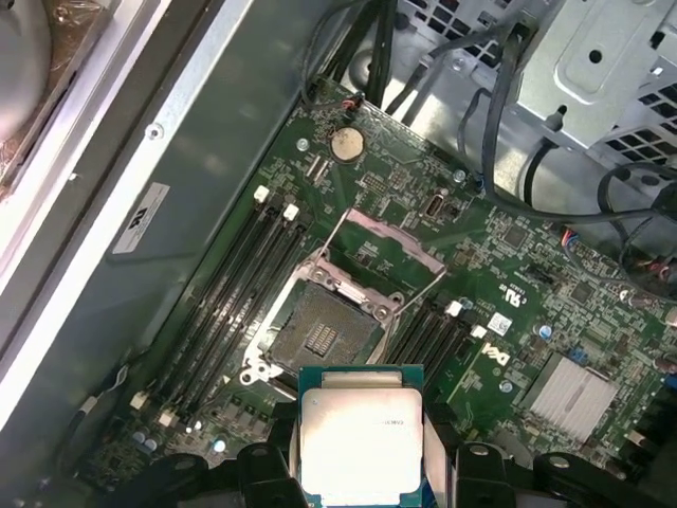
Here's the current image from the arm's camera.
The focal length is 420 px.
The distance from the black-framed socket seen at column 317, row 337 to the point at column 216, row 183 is 4.6 inches.
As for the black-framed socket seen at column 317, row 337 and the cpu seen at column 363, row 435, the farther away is the black-framed socket.
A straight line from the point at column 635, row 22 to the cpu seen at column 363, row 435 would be 8.3 inches long.
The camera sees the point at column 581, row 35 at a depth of 7.2 inches.
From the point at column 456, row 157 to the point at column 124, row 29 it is 9.5 inches.
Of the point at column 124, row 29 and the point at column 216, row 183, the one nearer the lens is the point at column 216, row 183.
